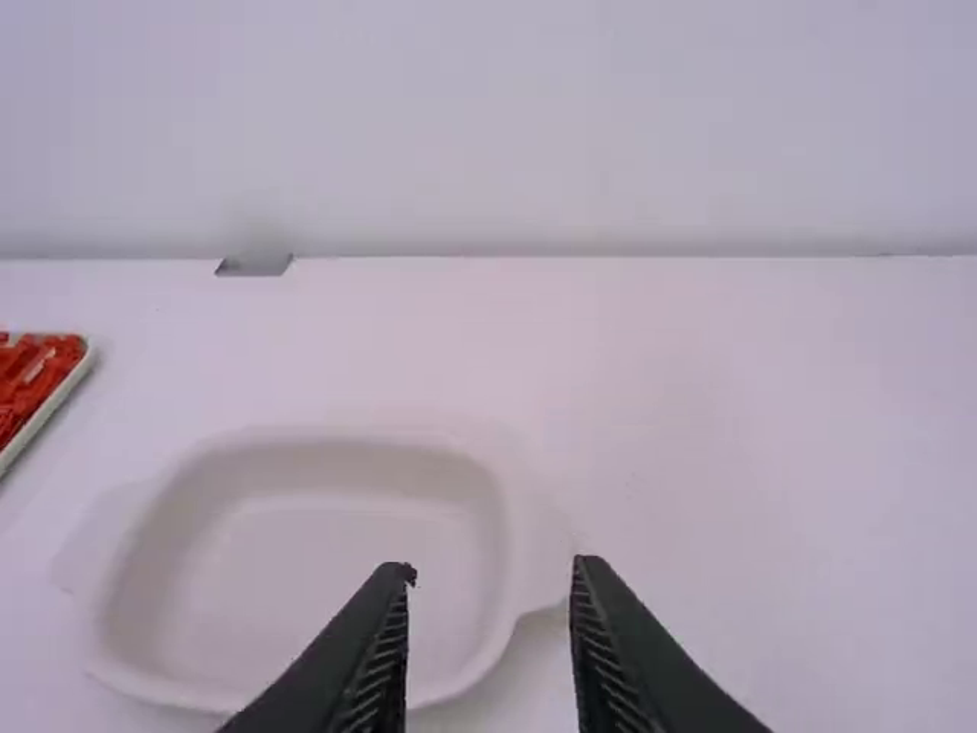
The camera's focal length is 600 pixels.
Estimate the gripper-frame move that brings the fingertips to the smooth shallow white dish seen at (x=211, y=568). Left: 0.148 meters, down: 0.156 meters, forward: 0.166 meters.
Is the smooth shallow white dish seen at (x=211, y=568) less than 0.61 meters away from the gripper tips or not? Yes.
